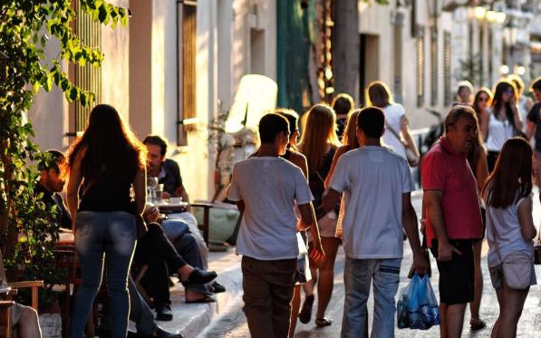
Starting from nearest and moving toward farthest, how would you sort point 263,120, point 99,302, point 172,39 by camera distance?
point 263,120 < point 99,302 < point 172,39

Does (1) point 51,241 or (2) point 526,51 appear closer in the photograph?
(1) point 51,241

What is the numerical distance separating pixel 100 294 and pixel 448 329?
282cm

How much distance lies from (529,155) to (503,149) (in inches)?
8.2

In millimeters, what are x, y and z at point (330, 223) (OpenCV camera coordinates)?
(466, 423, 13679)

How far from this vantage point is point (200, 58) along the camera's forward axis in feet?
75.1

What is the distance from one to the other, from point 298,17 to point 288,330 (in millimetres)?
18333

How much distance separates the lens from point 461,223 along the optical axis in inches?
466

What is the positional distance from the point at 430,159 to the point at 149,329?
103 inches

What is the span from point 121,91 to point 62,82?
692 centimetres

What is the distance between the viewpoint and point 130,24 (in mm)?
20105

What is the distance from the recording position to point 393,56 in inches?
1510

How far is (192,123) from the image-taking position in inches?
881

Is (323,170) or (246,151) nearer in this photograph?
(323,170)

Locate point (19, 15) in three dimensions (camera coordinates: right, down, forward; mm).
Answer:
(-1777, -1084, 12350)

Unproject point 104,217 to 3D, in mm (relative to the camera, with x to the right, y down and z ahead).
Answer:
(-1156, 341, 12211)

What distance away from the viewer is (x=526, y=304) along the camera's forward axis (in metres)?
16.2

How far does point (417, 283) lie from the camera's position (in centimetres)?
1185

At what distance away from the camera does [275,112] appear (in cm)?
1183

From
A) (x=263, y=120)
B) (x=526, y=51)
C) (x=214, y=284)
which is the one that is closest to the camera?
(x=263, y=120)

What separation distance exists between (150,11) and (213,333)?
6.64 m

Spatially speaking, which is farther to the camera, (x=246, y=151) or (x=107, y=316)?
(x=246, y=151)

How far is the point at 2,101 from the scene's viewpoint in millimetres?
12469
